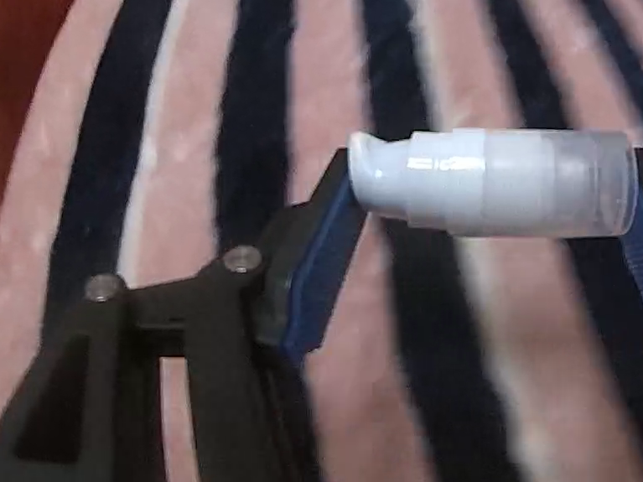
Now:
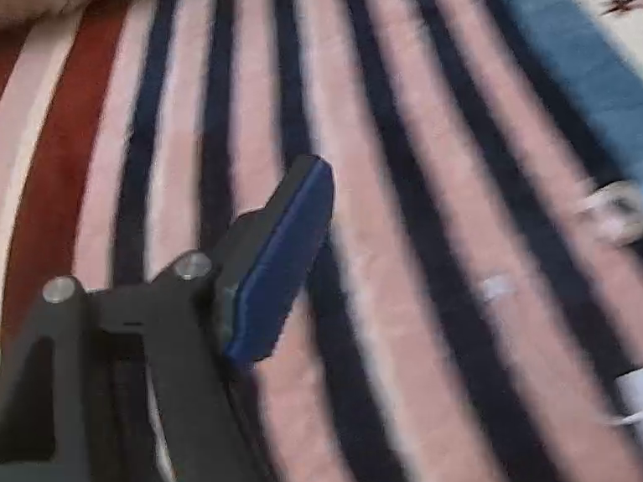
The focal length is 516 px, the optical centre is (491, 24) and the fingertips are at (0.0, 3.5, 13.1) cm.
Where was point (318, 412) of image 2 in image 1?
[382, 319]
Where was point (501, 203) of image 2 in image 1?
[623, 87]
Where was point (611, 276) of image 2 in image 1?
out of view
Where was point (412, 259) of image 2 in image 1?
[523, 125]
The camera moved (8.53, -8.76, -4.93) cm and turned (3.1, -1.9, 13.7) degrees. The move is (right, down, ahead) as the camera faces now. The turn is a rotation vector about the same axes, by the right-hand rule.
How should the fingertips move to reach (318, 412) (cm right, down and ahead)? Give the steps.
In image 1: (382, 319)
Lens distortion: too large to triangulate
Depth by eye ≈ 20.6 cm
Right of the camera ≈ -9.2 cm
Down from the camera ≈ 20.8 cm
From the fingertips = (right, down, depth) - fingertips = (-9.2, 20.8, 20.6) - (0.0, 3.5, 13.1) = (-9.2, 17.3, 7.5) cm
Would the fingertips close on that exact spot? no
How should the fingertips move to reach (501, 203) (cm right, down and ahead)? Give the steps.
In image 1: (623, 87)
Lens distortion: small
Without the rotation = (623, 87) rotated by (-3.1, 1.9, -13.7) degrees = (657, 80)
Parallax in x = 657 - 501 = 156 px
Pixels from centre = 657 - 491 = 166 px
Depth = (focal length · move right - pixels from centre · move ahead) / parallax = (516 · 8.53 - 166 · (-4.93)) / 156 = (4401.48 - (-818.38)) / 156 = 5219.86 / 156 = 33.5 cm
Right of the camera ≈ 0.7 cm
Down from the camera ≈ 12.1 cm
From the fingertips = (right, down, depth) - fingertips = (0.7, 12.1, 33.5) - (0.0, 3.5, 13.1) = (0.7, 8.6, 20.4) cm
Would the fingertips close on that exact spot? no
